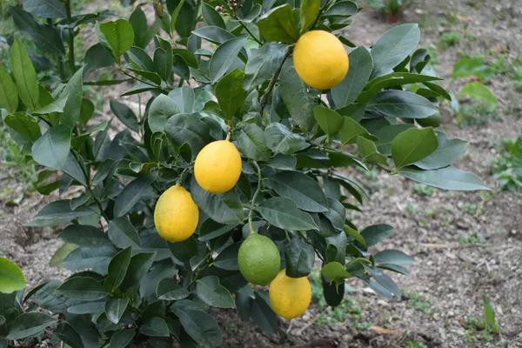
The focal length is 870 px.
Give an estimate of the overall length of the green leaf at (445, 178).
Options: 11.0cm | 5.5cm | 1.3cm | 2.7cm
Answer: 11.0cm
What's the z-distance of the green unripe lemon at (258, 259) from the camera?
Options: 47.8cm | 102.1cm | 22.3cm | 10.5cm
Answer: 102.1cm
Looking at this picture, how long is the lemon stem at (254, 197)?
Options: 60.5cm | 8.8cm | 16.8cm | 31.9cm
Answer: 8.8cm
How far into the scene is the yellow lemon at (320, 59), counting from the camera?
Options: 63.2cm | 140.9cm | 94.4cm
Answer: 94.4cm
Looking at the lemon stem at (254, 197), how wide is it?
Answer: 0.4cm
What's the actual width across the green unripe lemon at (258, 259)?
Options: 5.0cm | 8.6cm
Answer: 5.0cm
